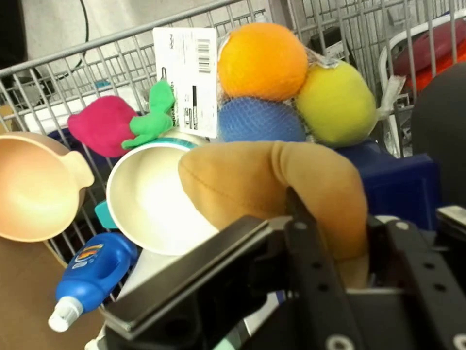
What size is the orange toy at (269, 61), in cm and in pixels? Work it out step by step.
Physical size: about 7.9 cm
Edges: (219, 58), (308, 64)
Size in the image = sqrt((308 - 219)^2 + (64 - 58)^2) = 89 px
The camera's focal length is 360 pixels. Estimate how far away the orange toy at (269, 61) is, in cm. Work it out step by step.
Distance from the camera = focal length * physical size / size in the image = 360 * 7.9 / 89 = 32.0 cm
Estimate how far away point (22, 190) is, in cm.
41.0
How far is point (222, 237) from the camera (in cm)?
12.1
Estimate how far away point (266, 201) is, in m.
0.167
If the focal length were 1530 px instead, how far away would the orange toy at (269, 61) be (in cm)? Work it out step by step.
Distance from the camera = focal length * physical size / size in the image = 1530 * 7.9 / 89 = 135.8 cm
